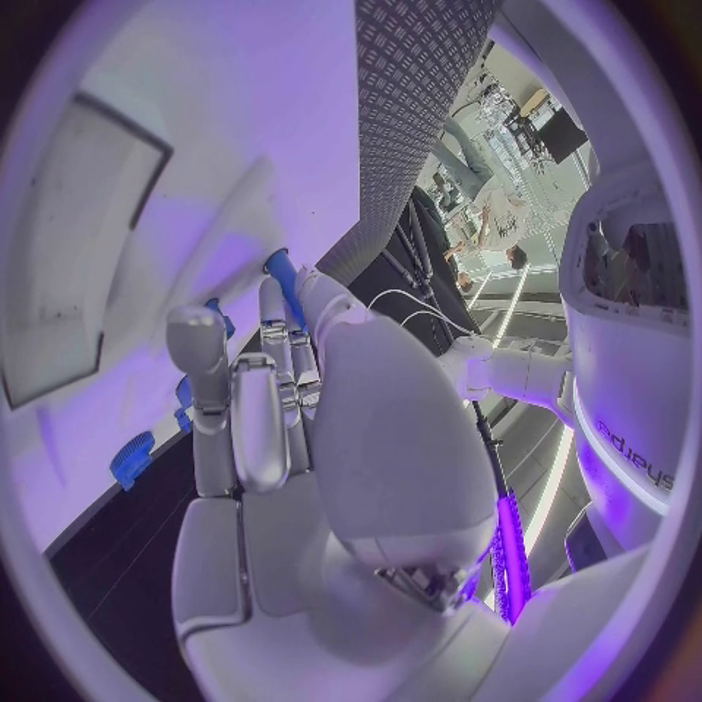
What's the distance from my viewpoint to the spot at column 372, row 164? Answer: I'd say 13.3cm.
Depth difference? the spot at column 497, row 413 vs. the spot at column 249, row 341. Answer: Looks like 264.5cm.
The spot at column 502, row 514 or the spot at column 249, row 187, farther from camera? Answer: Looks like the spot at column 502, row 514.
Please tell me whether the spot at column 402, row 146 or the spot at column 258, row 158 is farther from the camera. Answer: Farther: the spot at column 402, row 146
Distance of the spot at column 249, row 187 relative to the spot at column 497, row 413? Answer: I get 408.7cm.
